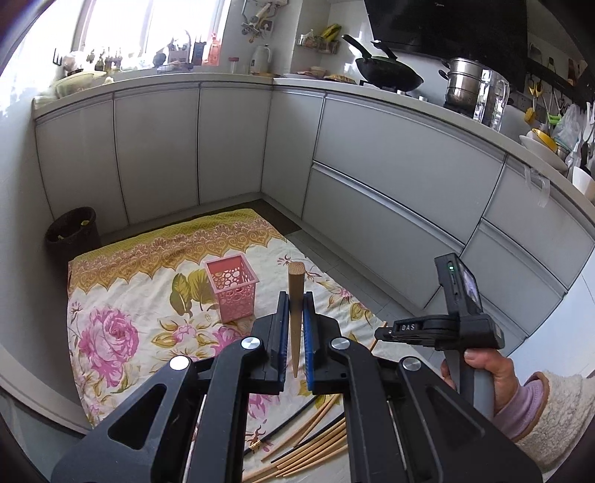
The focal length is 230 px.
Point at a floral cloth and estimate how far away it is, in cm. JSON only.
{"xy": [139, 317], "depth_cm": 35.4}
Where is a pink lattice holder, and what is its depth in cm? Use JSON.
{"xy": [232, 277], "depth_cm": 42.6}
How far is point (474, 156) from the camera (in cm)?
49.0
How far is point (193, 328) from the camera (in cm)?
37.5
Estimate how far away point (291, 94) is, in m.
0.948
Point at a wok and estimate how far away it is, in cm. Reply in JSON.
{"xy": [381, 71], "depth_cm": 73.1}
